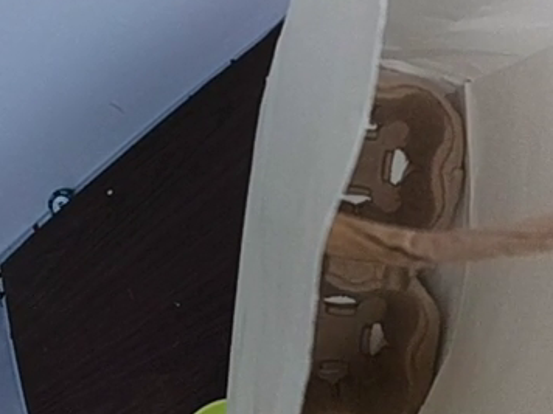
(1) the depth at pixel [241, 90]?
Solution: About 48.6 centimetres from the camera.
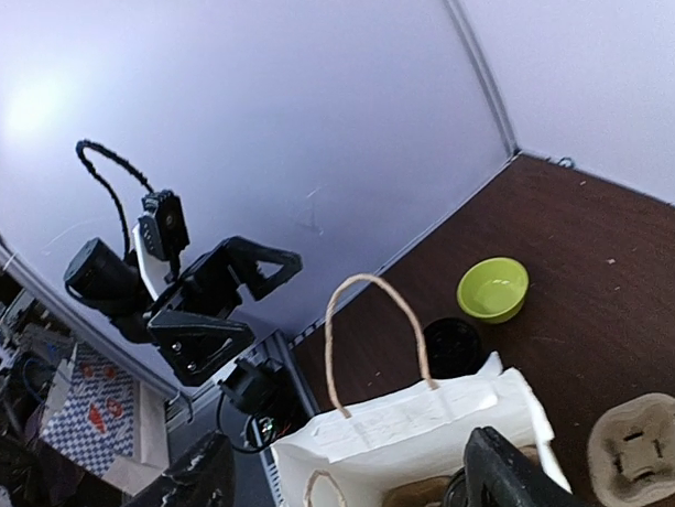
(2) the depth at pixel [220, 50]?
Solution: About 55.2 centimetres from the camera.
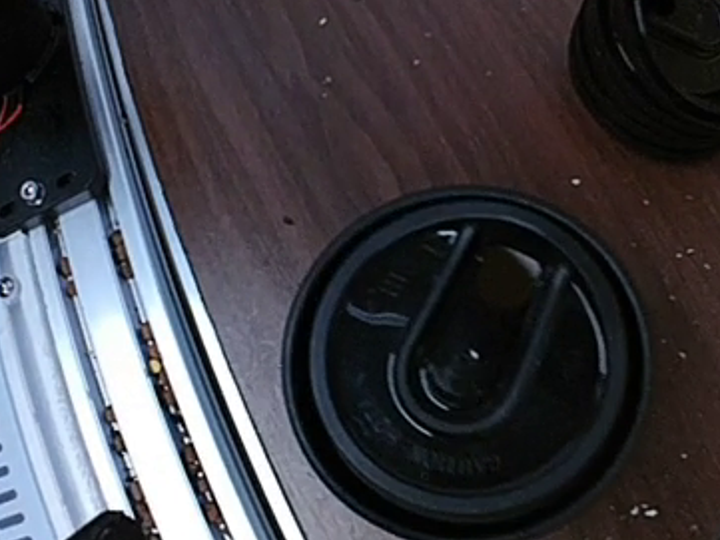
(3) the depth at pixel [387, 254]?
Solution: About 15.3 centimetres from the camera.
